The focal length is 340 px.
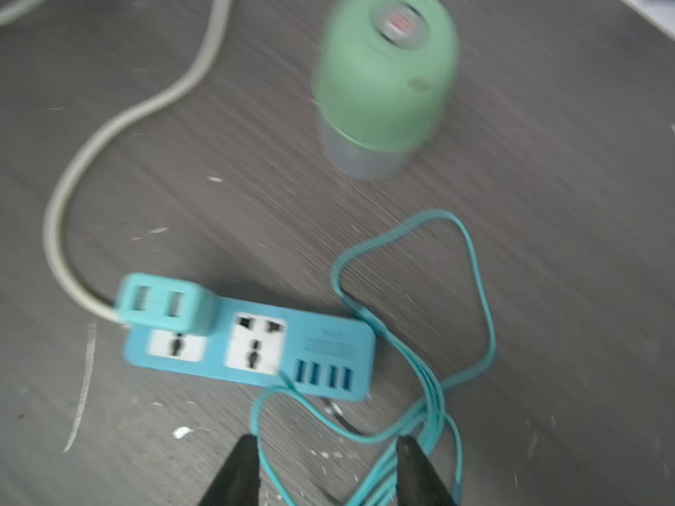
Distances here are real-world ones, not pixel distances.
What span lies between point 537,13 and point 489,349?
329mm

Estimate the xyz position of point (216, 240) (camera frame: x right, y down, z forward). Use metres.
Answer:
(-0.095, -0.009, 0.271)

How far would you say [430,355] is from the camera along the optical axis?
26.1cm

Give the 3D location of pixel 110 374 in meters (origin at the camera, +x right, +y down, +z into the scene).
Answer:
(-0.159, 0.079, 0.243)

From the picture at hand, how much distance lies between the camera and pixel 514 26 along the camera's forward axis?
349 mm

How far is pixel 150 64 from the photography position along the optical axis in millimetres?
305

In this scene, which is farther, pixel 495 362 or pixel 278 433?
pixel 495 362

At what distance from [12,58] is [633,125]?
56.6 cm

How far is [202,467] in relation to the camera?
0.23 metres

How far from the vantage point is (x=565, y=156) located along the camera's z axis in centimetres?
31.4

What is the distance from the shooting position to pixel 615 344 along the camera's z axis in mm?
273

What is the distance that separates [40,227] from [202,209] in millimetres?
119

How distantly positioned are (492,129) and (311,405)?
0.897 ft

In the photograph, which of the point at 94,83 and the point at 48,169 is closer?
the point at 48,169

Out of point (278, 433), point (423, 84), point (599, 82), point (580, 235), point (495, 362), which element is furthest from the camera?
point (599, 82)

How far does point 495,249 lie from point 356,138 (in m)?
0.15

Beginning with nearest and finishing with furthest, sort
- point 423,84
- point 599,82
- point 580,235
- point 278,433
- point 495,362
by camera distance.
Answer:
point 423,84 < point 278,433 < point 495,362 < point 580,235 < point 599,82

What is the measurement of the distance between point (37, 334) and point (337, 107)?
0.26m

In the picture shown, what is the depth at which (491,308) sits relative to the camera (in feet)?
0.90

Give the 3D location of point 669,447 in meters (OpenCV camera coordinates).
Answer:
(0.254, 0.139, 0.256)

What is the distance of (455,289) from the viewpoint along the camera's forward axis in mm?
275

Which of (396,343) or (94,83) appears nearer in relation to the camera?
(396,343)

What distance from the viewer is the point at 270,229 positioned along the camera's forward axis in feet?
0.91
